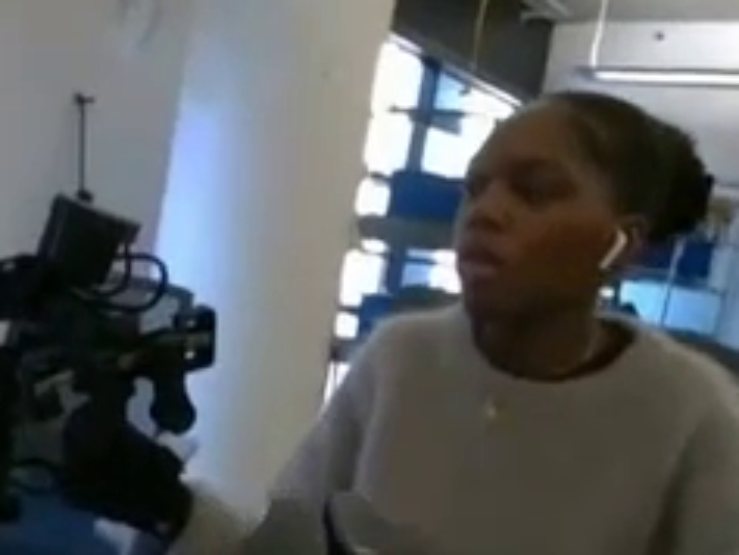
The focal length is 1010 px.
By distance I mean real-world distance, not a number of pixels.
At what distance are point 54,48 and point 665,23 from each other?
3.102 metres

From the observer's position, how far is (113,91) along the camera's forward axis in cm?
297.8

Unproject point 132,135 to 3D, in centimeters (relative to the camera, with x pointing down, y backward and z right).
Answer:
(-43.2, -306.0, -72.9)

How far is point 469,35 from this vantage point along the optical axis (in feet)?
15.169

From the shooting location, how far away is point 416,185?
4.404m

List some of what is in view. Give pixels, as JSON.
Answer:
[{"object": "pale jumper", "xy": [594, 512]}]

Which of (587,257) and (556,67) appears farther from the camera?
(556,67)

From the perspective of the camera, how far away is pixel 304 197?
9.777 ft

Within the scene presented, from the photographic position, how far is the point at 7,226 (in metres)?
2.814

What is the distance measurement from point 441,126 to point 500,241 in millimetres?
3835

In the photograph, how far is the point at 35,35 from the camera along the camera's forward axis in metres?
2.749

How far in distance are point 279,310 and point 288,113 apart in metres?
0.572

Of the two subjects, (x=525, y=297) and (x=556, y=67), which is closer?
(x=525, y=297)

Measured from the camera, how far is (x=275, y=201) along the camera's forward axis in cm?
299.3

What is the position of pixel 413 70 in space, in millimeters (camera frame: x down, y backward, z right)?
(-872, -4445, 165)

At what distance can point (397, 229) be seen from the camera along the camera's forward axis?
4.387 m

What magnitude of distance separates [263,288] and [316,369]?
28.9cm
